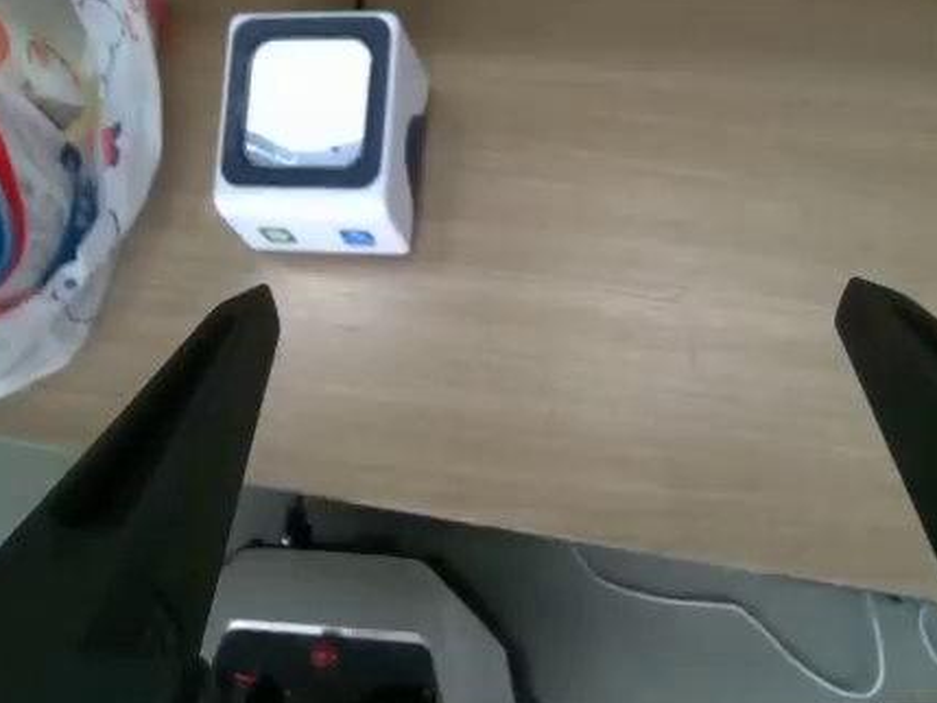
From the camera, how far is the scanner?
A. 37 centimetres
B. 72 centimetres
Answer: A.
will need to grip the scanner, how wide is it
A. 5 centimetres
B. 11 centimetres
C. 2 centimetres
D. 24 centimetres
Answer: B.
